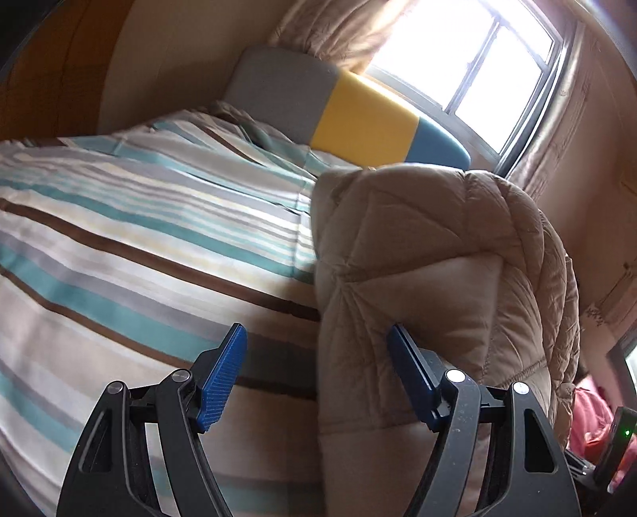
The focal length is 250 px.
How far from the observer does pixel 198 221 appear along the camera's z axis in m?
0.266

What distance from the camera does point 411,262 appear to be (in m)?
0.112

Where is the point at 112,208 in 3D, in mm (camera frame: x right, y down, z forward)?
(-243, -68, 207)

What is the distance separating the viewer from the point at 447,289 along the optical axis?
0.099 meters

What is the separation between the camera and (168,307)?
17.4 cm

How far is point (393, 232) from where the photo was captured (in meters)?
0.115

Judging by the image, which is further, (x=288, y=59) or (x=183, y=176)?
(x=288, y=59)

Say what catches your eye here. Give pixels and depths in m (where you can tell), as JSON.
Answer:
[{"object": "curtained window", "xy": [478, 60]}, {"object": "bedspread", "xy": [120, 239], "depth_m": 0.189}, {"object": "coat", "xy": [438, 247], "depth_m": 0.108}]

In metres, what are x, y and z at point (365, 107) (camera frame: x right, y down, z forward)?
(0.178, -0.616, 0.800)

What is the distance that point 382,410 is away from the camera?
93 mm

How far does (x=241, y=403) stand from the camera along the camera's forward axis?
0.484 ft

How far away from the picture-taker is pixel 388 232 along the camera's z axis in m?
0.116

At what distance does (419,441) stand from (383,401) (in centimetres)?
2.6

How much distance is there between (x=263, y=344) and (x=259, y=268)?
0.093 meters

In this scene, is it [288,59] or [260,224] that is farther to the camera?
[288,59]

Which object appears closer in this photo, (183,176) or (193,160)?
(183,176)

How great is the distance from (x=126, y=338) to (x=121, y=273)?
67 millimetres

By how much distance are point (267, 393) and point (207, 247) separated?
0.536 ft
